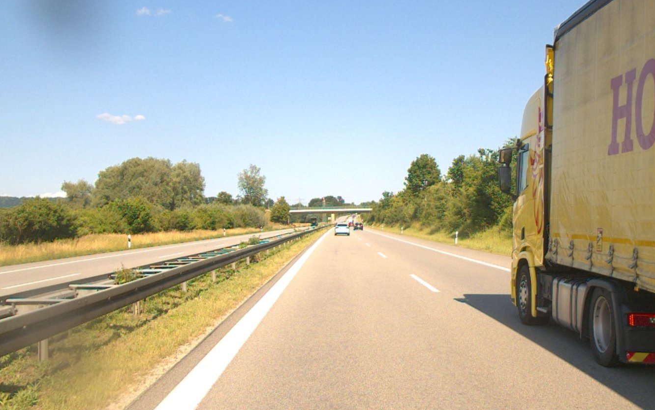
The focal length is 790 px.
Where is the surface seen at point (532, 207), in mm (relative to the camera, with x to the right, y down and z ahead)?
(3172, 36, 12218)

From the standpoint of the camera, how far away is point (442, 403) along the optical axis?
22.2 feet

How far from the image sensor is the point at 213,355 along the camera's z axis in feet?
29.7

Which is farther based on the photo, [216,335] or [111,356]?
[216,335]

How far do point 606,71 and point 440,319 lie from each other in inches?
201

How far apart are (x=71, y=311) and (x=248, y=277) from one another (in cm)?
1254

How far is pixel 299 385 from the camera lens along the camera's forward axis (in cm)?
740

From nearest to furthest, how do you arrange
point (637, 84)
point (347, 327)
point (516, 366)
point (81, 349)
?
point (637, 84) < point (516, 366) < point (81, 349) < point (347, 327)

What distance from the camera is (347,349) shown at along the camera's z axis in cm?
963

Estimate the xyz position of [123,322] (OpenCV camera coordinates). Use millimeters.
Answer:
(-2898, 1594, 11370)

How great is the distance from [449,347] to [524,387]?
233 centimetres

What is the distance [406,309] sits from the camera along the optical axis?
13902 mm

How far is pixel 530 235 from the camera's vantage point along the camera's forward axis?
1223cm

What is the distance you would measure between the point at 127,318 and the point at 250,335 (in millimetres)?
2280

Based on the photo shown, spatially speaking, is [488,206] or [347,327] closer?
[347,327]

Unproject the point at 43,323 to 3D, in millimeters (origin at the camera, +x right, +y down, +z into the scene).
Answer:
(-2655, 1055, 7496)

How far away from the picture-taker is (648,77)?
756 centimetres

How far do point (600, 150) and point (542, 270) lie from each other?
10.2ft

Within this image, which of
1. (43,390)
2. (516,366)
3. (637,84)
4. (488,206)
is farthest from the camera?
(488,206)

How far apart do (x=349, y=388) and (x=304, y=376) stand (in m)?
0.61

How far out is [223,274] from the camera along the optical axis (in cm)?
2098

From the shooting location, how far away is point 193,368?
27.1 feet
